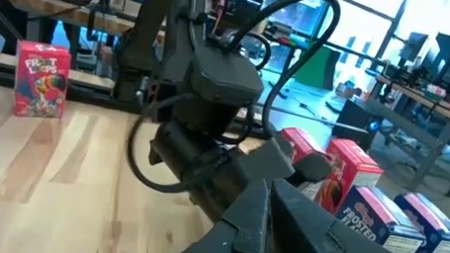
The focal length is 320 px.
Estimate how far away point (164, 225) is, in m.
0.431
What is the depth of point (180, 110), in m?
0.285
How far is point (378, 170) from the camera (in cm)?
40.5
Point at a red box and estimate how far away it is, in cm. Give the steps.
Location: (43, 68)
Opposite edges: (38, 115), (45, 44)
Apparent size = sqrt((45 - 38)**2 + (115 - 44)**2) = 71 px
True size ~ 12.5 cm
Depth = focal length * true size / apparent size = 320 * 12.5 / 71 = 56.3 cm
